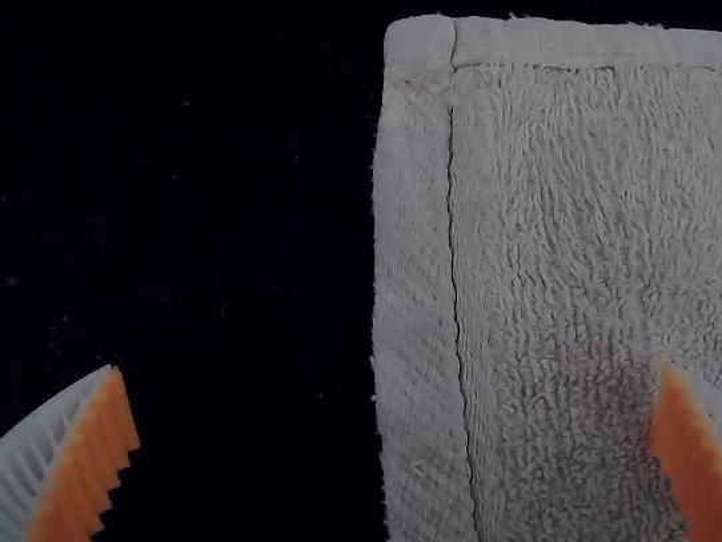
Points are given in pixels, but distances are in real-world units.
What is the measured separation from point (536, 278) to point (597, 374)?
0.02m

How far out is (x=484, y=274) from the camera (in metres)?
0.12

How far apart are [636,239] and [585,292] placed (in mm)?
14

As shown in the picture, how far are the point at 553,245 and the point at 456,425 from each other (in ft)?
0.11

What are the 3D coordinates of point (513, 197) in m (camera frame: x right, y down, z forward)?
(0.026, -0.013, 0.125)

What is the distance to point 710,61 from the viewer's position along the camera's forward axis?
12.9 centimetres

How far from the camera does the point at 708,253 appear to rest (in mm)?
120

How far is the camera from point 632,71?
0.13 metres

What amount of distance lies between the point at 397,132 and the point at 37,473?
3.36 inches

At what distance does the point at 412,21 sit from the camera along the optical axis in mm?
136

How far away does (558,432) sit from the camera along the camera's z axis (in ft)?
0.38

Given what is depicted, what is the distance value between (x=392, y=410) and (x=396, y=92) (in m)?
0.06

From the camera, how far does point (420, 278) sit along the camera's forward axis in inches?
4.82

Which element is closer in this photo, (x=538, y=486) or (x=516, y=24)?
(x=538, y=486)

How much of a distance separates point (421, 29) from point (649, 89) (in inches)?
1.80

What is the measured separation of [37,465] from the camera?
3.89 inches

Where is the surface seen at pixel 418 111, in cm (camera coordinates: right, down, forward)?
(1.0, -2.9, 13.0)

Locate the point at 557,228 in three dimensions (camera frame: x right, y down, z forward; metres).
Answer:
(0.034, -0.007, 0.123)

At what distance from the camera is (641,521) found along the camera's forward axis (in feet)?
0.36
